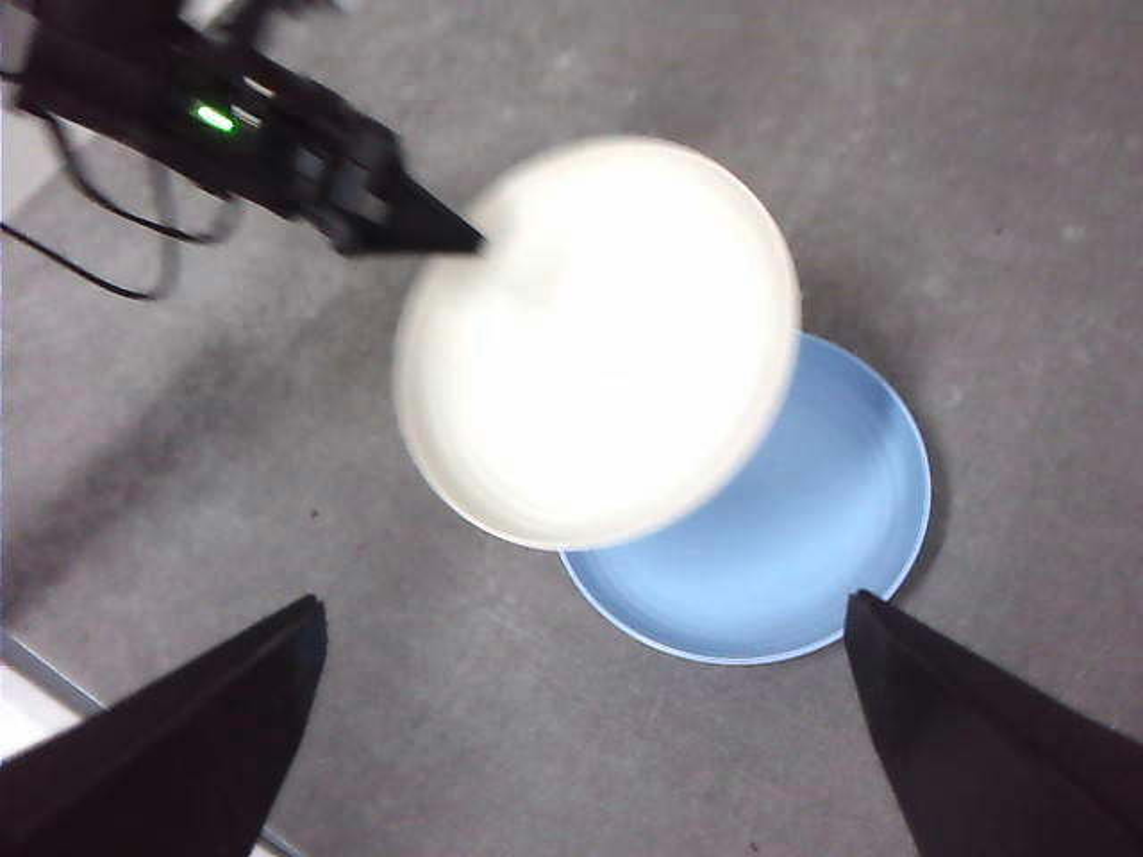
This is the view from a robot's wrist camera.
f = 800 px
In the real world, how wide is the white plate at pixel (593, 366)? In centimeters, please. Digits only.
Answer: 19.7
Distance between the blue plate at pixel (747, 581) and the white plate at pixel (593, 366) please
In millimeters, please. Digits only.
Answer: 142
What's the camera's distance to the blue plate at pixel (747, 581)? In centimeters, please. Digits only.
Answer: 42.5
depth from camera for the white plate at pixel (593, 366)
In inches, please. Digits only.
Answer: 15.3
